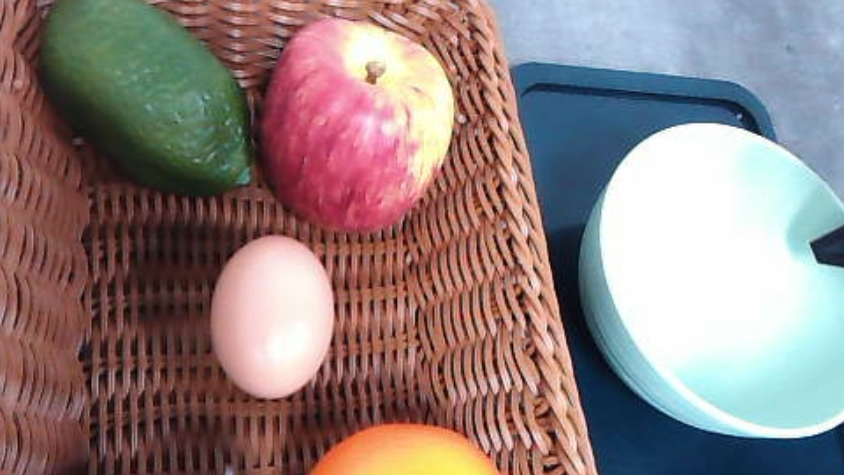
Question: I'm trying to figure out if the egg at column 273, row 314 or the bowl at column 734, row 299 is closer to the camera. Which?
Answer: The egg.

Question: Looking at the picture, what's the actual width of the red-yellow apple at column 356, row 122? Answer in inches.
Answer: About 2.7in.

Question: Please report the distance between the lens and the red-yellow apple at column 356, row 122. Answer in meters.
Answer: About 0.270m.

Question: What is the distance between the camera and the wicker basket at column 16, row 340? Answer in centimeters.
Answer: About 24.2cm.

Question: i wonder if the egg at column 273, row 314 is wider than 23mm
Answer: Yes.

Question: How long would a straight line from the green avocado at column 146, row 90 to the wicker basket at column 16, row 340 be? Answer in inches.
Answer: About 3.7in.

